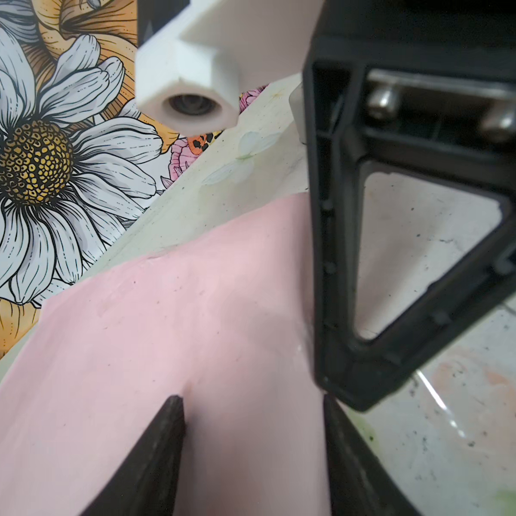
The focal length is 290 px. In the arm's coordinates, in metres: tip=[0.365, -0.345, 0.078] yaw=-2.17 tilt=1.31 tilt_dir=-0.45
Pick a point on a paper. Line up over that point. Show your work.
Paper: pixel (161, 334)
Where the gripper would land: (249, 416)
Error right in the image ≈ -0.036 m
Error up in the image ≈ 0.033 m
Image right, in the arm's axes = (cos(yaw), sin(yaw)) = (cos(-2.17), sin(-2.17)) = (-0.564, -0.826)
Image up, in the arm's axes = (-sin(yaw), cos(yaw)) = (0.826, -0.564)
Move = error right × image right + error up × image up = -0.036 × (-0.564, -0.826) + 0.033 × (0.826, -0.564) = (0.048, 0.011) m
Goal = tip + move = (0.365, -0.345) + (0.048, 0.011) = (0.413, -0.334) m
Length of the move = √(0.048² + 0.011²) = 0.049 m
Already lined up (within 0.02 m)? 0.049 ≥ 0.02, so no
